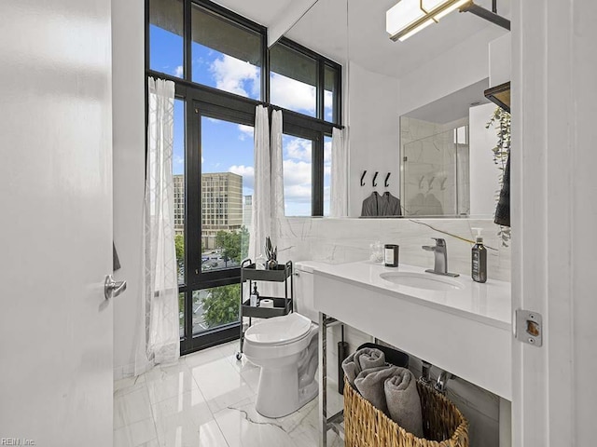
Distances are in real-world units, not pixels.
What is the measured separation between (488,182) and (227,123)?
6.84 feet

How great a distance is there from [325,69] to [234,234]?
5.38 feet

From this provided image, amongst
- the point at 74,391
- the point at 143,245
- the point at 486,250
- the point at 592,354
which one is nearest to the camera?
the point at 592,354

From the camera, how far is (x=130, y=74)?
1.94 meters

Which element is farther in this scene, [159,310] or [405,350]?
[159,310]

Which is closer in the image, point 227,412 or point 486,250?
point 486,250

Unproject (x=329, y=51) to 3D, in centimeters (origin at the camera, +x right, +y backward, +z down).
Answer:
(25, -220, -138)

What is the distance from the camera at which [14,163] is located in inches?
14.7

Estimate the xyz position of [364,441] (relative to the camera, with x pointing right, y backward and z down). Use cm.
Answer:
(26, -107, 85)

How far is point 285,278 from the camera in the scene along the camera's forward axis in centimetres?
218

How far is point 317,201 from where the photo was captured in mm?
2422

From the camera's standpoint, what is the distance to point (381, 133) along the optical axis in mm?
1735

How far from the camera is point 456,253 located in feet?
4.18

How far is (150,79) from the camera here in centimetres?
204

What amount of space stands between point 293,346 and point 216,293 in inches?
44.7

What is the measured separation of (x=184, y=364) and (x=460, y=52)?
267 cm

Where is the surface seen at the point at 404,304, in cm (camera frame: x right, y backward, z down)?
(37, -96, 28)

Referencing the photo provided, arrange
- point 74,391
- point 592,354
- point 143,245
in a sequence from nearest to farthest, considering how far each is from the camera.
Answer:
point 592,354 → point 74,391 → point 143,245

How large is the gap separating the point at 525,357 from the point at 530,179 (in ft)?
1.13

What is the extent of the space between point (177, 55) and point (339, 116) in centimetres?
142

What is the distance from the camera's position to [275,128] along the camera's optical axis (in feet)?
8.39

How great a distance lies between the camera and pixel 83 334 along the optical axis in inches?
24.6

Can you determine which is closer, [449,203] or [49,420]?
[49,420]
